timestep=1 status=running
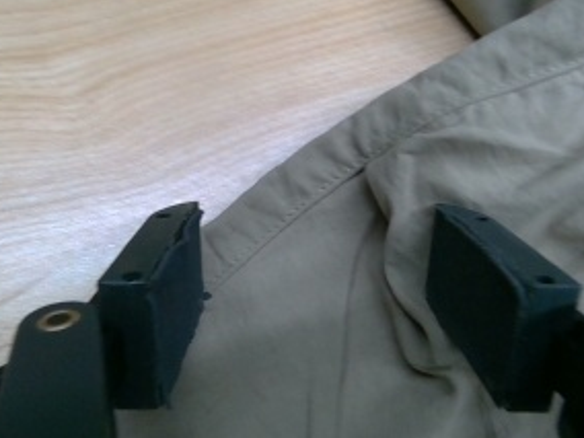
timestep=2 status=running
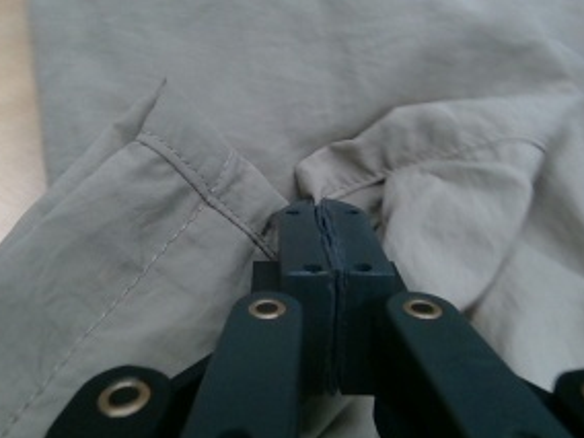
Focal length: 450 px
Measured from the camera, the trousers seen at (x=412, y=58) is 15.3 centimeters away.
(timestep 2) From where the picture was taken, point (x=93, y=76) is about 12.3 centimeters away.
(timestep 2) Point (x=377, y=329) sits 7.4 centimeters from the camera.
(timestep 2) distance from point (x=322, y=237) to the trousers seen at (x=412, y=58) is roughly 9.3 centimeters
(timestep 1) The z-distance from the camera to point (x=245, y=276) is 9.6 centimeters.
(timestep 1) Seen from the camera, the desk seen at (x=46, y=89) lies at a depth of 12.1 centimeters.
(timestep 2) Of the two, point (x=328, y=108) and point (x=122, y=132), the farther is point (x=328, y=108).
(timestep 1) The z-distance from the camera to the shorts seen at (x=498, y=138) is 11.5 centimeters.
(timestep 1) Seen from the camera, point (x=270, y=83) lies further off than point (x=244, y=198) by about 3.1 centimeters.
